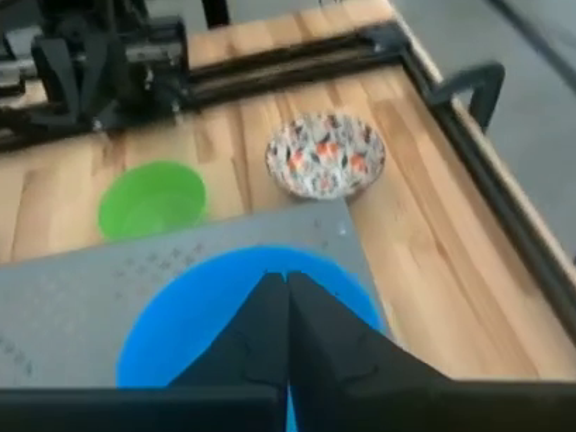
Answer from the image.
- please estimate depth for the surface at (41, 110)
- Maybe 59.8cm.
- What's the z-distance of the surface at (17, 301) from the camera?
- Estimated at 29.1cm.
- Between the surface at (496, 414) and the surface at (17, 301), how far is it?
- 32.5cm
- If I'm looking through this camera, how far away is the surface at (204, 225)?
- Roughly 32.3cm.
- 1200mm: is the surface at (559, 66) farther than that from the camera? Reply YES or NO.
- YES
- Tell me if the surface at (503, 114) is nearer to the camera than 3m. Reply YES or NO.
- YES
